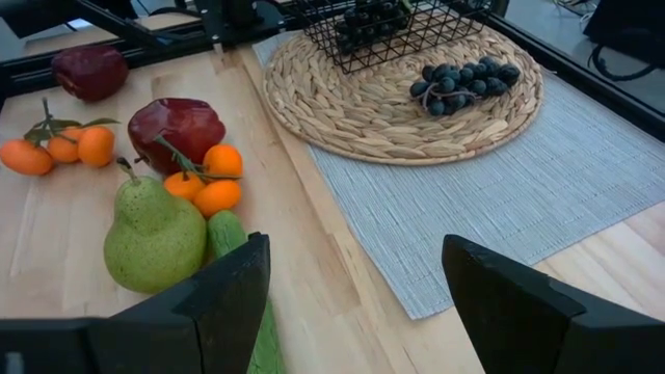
If this photo were rotated a quarter turn clockwise, which part would the cucumber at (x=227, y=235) end up in, top or bottom?
top
Scanning the camera image from right to left, does the cucumber show up earlier than the gripper?
no
